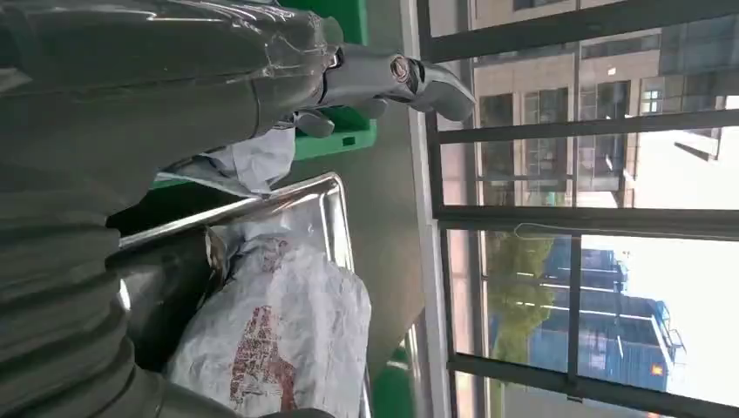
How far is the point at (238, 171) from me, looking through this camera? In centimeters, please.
14.5 cm
